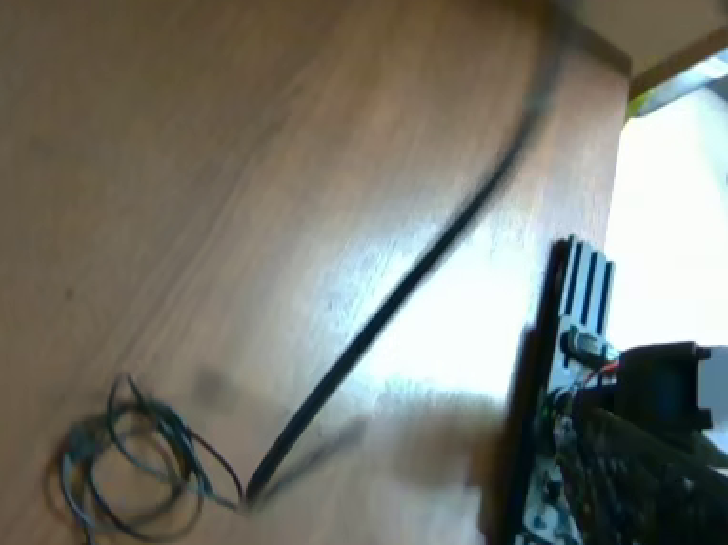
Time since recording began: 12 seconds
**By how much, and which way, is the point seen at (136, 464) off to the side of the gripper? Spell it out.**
ten centimetres to the left

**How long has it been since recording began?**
12 seconds

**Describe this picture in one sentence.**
A black cable or tube runs across a shiny brown wooden surface, with a loose coil of thin dark wire at the lower left and part of a mechanical device with exposed electronics at the right.

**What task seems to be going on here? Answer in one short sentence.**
It may involve handling a cable or wire, but the photo doesn't make the task clear.

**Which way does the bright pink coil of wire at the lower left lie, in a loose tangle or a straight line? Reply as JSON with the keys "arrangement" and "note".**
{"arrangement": "loose tangle", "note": "The coil of wire is dark, not bright pink."}

